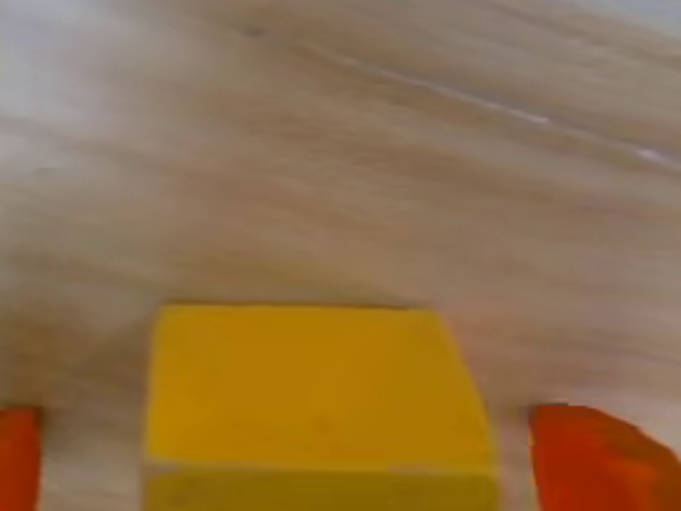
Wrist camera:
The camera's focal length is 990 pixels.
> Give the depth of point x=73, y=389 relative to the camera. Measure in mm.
It's about 142 millimeters away.
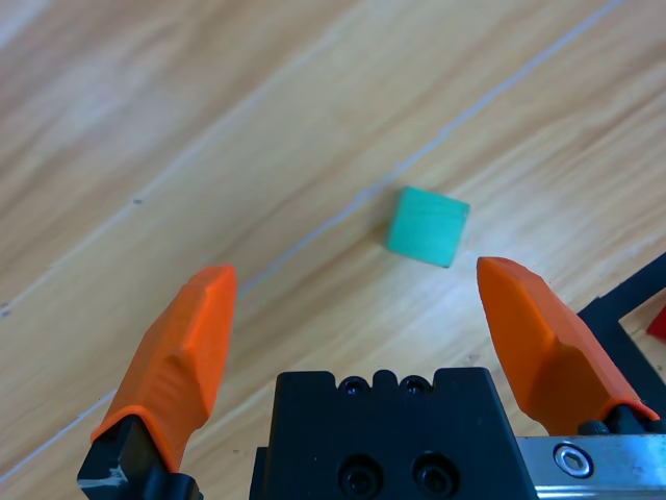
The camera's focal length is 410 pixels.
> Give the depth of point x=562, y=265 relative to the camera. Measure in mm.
It's about 279 millimeters away.
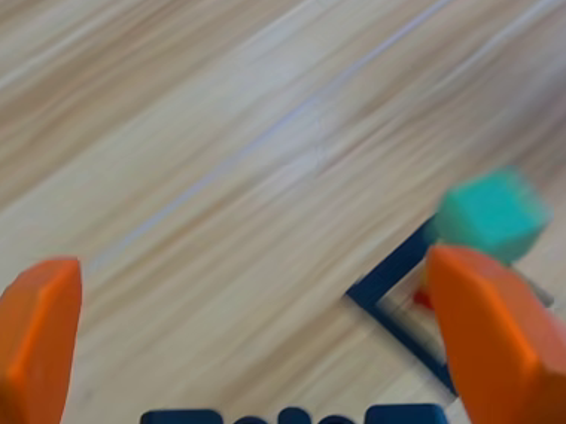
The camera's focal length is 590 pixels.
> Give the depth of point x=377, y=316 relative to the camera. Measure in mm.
It's about 418 millimeters away.
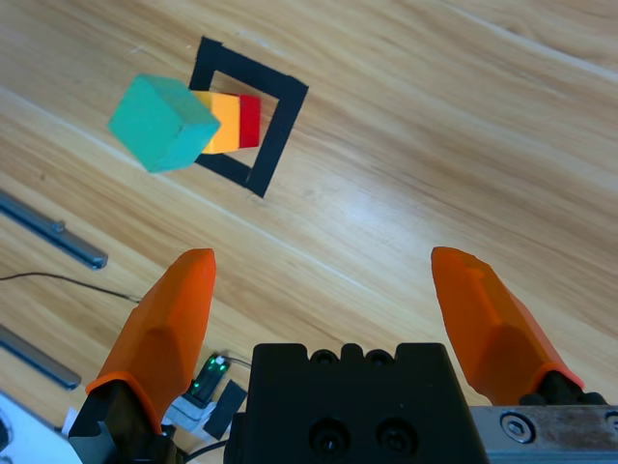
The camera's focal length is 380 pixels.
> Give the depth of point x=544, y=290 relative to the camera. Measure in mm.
It's about 293 millimeters away.
